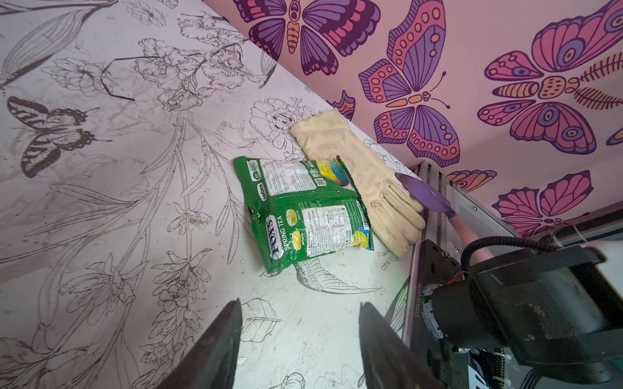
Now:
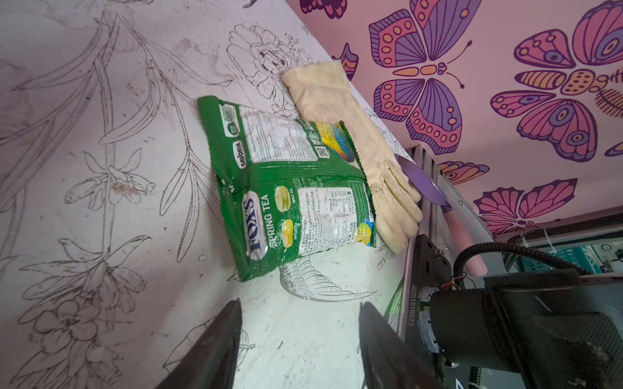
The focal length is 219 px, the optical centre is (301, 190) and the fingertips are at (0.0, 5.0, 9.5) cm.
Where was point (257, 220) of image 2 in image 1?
[275, 233]
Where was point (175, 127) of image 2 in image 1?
[221, 179]
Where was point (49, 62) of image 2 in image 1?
[154, 155]
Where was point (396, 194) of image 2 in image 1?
[395, 206]
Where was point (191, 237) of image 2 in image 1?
[235, 248]
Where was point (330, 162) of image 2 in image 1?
[326, 189]
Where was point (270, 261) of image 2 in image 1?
[286, 260]
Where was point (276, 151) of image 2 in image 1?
[286, 186]
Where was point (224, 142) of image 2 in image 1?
[251, 185]
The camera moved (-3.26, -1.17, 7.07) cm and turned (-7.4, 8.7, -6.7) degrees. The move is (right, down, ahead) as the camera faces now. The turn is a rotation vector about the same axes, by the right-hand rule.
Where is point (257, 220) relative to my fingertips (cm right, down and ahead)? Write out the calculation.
In image 1: (275, 233)
Lens distortion: small, but non-square pixels can throw off triangulation
Depth by eye ≈ 14.4 cm
Right of the camera = (x − centre x) × depth / focal length = (257 − 301) × 14.4 / 219 = -2.9 cm
Down from the camera = (y − centre y) × depth / focal length = (220 − 190) × 14.4 / 219 = 2.0 cm
From the fingertips = (right, down, depth) − fingertips = (-2.9, 2.0, 14.4) − (0.0, 5.0, 9.5) = (-2.9, -3.0, 4.9) cm
If I closed now, would that point be between the fingertips? no
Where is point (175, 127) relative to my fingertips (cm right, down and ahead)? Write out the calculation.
In image 1: (221, 179)
Lens distortion: small, but non-square pixels can throw off triangulation
Depth by eye ≈ 16.3 cm
Right of the camera ≈ -9.4 cm
Down from the camera ≈ -4.4 cm
From the fingertips = (right, down, depth) − fingertips = (-9.4, -4.4, 16.3) − (0.0, 5.0, 9.5) = (-9.4, -9.4, 6.8) cm
If I closed now, would that point be between the fingertips? no
